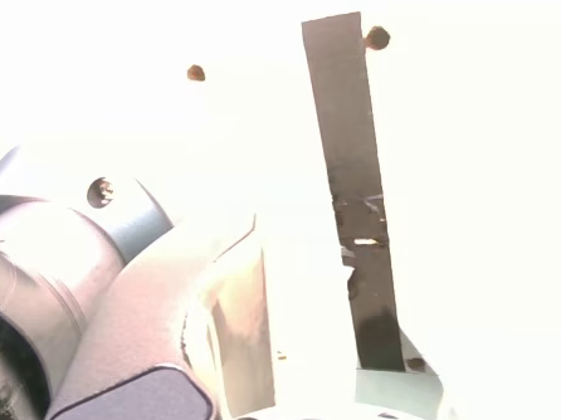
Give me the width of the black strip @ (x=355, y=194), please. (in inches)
0.7 inches.
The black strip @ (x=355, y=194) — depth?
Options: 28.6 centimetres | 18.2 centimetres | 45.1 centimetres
18.2 centimetres
